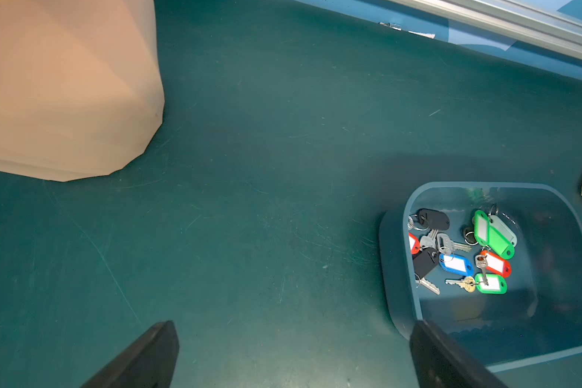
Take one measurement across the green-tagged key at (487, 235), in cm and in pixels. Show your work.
Real span ~ 6.8 cm
Edge pixels: (473, 218), (508, 259)
Span in the image = sqrt((508 - 473)**2 + (259 - 218)**2) = 54 px
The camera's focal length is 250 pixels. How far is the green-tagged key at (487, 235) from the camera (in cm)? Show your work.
Depth = focal length * real span / span in the image = 250 * 6.8 / 54 = 31.5 cm
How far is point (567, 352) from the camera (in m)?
0.250
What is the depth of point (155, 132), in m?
0.250
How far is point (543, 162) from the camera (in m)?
0.392
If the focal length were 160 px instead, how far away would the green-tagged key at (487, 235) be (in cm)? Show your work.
Depth = focal length * real span / span in the image = 160 * 6.8 / 54 = 20.1 cm
